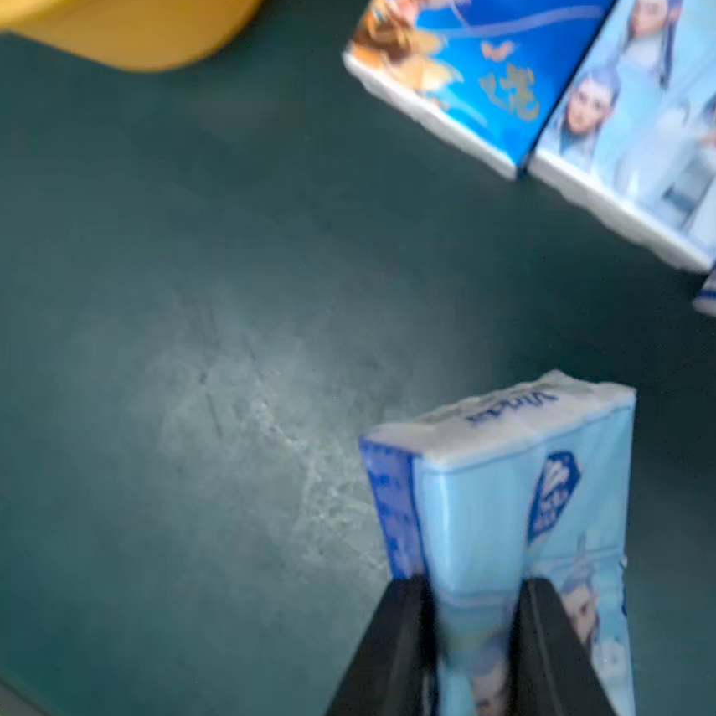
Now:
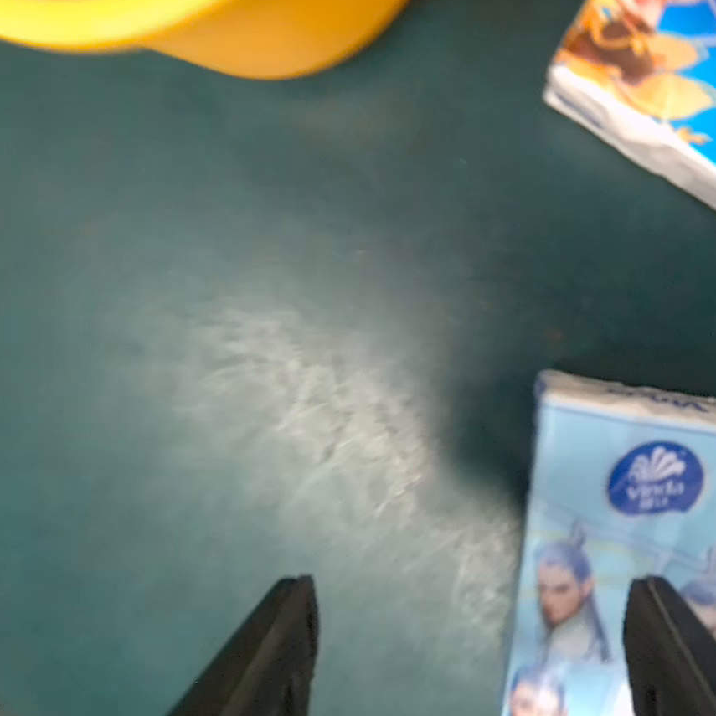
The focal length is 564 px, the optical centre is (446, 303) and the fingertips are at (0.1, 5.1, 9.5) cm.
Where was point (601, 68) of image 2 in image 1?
[375, 54]
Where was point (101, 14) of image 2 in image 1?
out of view
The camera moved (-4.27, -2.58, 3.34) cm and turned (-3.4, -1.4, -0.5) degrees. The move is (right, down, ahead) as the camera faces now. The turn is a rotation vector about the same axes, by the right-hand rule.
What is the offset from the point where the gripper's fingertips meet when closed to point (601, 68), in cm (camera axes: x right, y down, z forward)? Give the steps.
Same point in image 1: (375, 54)
Lens distortion: small
Without the rotation = (375, 54) rotated by (3.4, 1.4, 0.5) degrees = (390, 13)
Disparity in x = 390 - 601 = -211 px
Pixels from centre = 390 - 446 = -56 px
Depth = (focal length * move right - pixels from centre * move ahead) / disparity = (564 * (-4.27) - (-56) * 3.34) / (-211) = (-2408.28 - (-187.04)) / (-211) = -2221.24 / (-211) = 10.5 cm
Right of the camera ~ 2.9 cm
Down from the camera ~ -4.1 cm
Offset = (right, down, depth) - fingertips = (2.9, -4.1, 10.5) - (0.1, 5.1, 9.5) = (2.8, -9.2, 1.0) cm
Would the fingertips close on that exact spot? no
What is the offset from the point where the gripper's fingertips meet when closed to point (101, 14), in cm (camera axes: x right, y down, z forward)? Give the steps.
Same point in image 1: out of view, so can't triangulate
Depth by eye ~ 7.9 cm
Right of the camera ~ -4.8 cm
Down from the camera ~ -3.8 cm
Offset = (right, down, depth) - fingertips = (-4.8, -3.8, 7.9) - (0.1, 5.1, 9.5) = (-4.9, -8.9, -1.6) cm
Would the fingertips close on that exact spot? no
